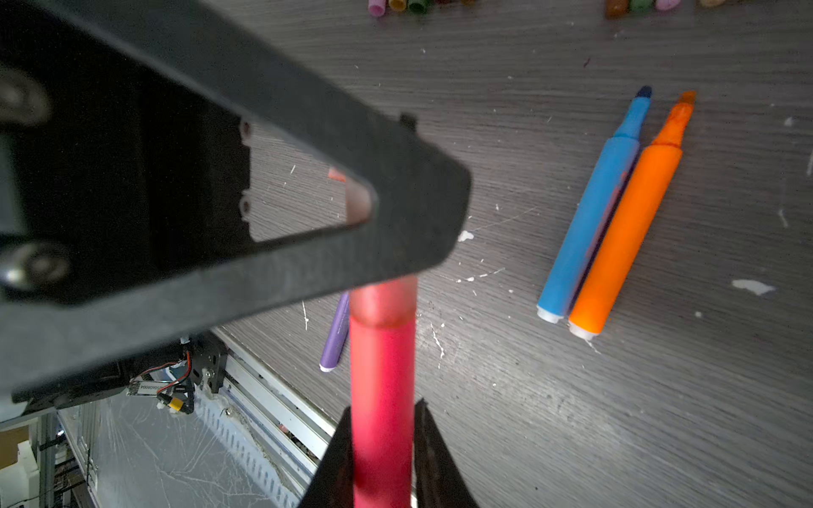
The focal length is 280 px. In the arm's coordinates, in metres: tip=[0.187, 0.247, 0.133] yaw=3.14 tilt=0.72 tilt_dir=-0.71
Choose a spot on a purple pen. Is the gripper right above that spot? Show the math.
Purple pen: at (340, 325)
Going straight down, the gripper lands at: (484, 331)
Error right in the image ≈ -0.117 m
Error up in the image ≈ -0.008 m, after correcting for the viewing angle (in raw pixels, the point is above the landing spot)
Image right, in the arm's axes = (cos(yaw), sin(yaw)) = (cos(3.14), sin(3.14)) = (-1.000, 0.002)
Image up, in the arm's axes = (-sin(yaw), cos(yaw)) = (-0.002, -1.000)
Move = error right * image right + error up * image up = -0.117 * (-1.000, 0.002) + (-0.008) * (-0.002, -1.000) = (0.117, 0.008) m
Goal = tip + move = (0.187, 0.247) + (0.117, 0.008) = (0.304, 0.255) m
Length of the move = sqrt(0.117^2 + 0.008^2) = 0.117 m
Lined up (within 0.02 m)? 0.117 >= 0.02, so no
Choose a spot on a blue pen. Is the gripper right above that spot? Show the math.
Blue pen: at (619, 152)
Going straight down, the gripper lands at: (484, 331)
Error right in the image ≈ 0.071 m
Error up in the image ≈ 0.098 m
Image right, in the arm's axes = (cos(yaw), sin(yaw)) = (cos(3.14), sin(3.14)) = (-1.000, 0.002)
Image up, in the arm's axes = (-sin(yaw), cos(yaw)) = (-0.002, -1.000)
Move = error right * image right + error up * image up = 0.071 * (-1.000, 0.002) + 0.098 * (-0.002, -1.000) = (-0.071, -0.098) m
Goal = tip + move = (0.187, 0.247) + (-0.071, -0.098) = (0.116, 0.149) m
Length of the move = sqrt((-0.071)^2 + (-0.098)^2) = 0.121 m
Lined up (within 0.02 m)? 0.121 >= 0.02, so no
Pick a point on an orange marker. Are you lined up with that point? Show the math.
Orange marker: at (659, 161)
Going straight down, the gripper lands at: (484, 331)
Error right in the image ≈ 0.086 m
Error up in the image ≈ 0.092 m
Image right, in the arm's axes = (cos(yaw), sin(yaw)) = (cos(3.14), sin(3.14)) = (-1.000, 0.002)
Image up, in the arm's axes = (-sin(yaw), cos(yaw)) = (-0.002, -1.000)
Move = error right * image right + error up * image up = 0.086 * (-1.000, 0.002) + 0.092 * (-0.002, -1.000) = (-0.086, -0.092) m
Goal = tip + move = (0.187, 0.247) + (-0.086, -0.092) = (0.101, 0.155) m
Length of the move = sqrt((-0.086)^2 + (-0.092)^2) = 0.126 m
Lined up (within 0.02 m)? 0.126 >= 0.02, so no
